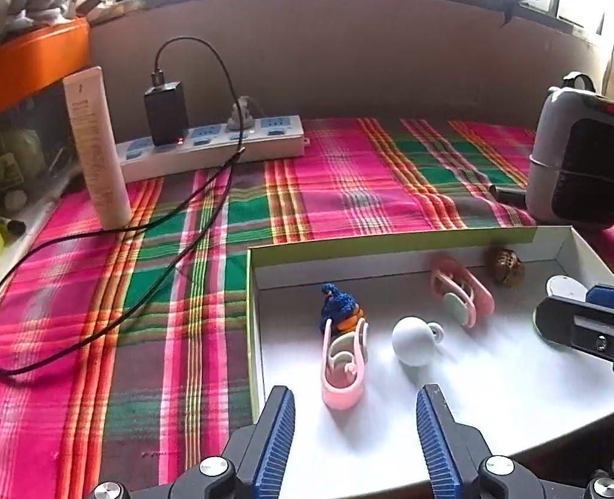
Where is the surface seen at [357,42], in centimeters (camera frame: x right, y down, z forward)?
(6.5, -31.9, 49.5)

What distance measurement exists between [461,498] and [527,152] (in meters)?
0.506

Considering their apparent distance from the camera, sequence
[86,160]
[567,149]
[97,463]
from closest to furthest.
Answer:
[97,463] < [567,149] < [86,160]

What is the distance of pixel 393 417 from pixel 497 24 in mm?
623

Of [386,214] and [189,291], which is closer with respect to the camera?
[189,291]

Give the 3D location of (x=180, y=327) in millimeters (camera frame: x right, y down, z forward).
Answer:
(-80, 46, 217)

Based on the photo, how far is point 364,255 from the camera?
0.747ft

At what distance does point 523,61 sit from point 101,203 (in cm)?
65.9

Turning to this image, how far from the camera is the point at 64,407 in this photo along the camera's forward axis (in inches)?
6.78

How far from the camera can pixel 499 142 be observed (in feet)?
1.496

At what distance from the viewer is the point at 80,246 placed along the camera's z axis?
29.2 cm

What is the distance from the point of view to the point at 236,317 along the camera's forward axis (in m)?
0.220

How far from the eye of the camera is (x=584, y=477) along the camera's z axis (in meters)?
0.108

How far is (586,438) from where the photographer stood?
12.1 cm

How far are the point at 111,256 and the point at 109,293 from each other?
0.152ft

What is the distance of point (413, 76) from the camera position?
0.528m

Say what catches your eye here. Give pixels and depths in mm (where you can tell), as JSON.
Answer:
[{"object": "pink clip", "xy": [343, 368], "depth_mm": 175}, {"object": "blue knitted charm", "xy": [338, 307], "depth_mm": 198}, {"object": "white ball", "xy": [414, 340], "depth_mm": 176}, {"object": "white tray", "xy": [258, 314]}]

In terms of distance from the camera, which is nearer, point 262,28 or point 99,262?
point 99,262
